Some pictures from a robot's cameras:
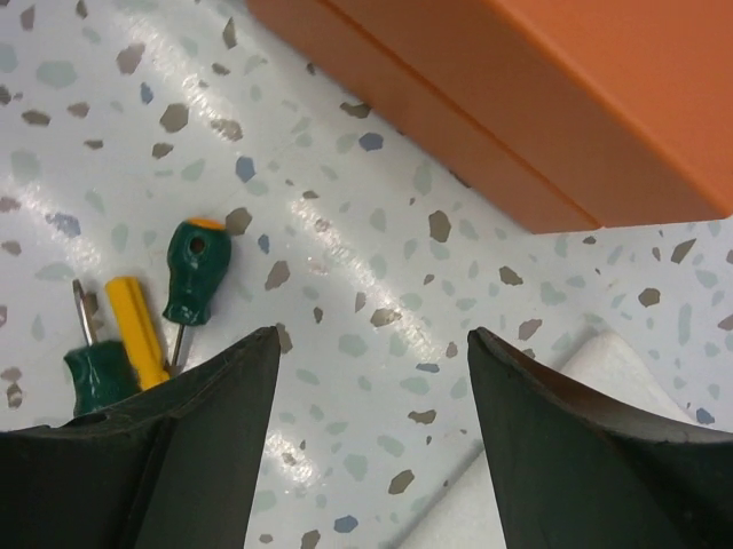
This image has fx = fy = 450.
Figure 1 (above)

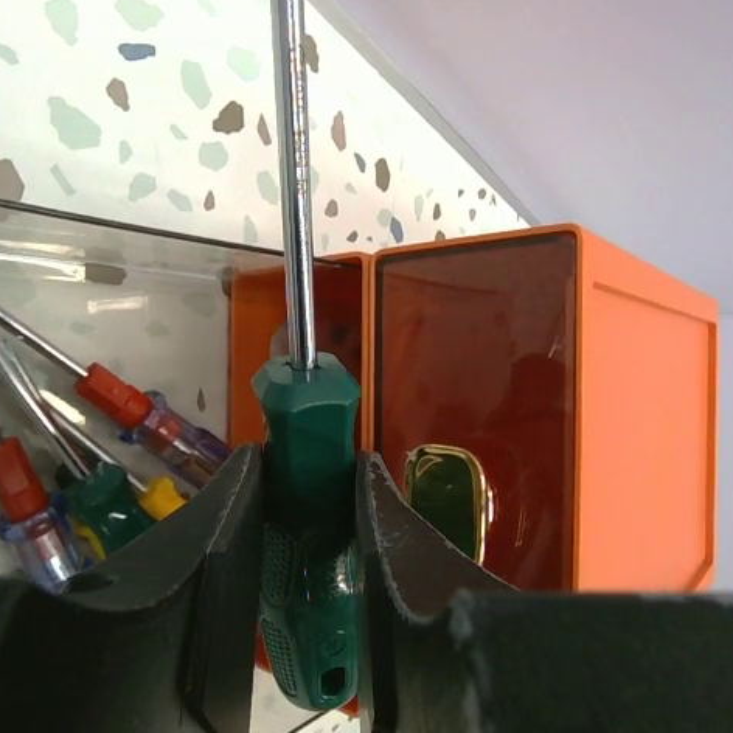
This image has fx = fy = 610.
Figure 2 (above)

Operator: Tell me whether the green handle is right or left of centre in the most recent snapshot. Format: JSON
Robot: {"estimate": "left"}
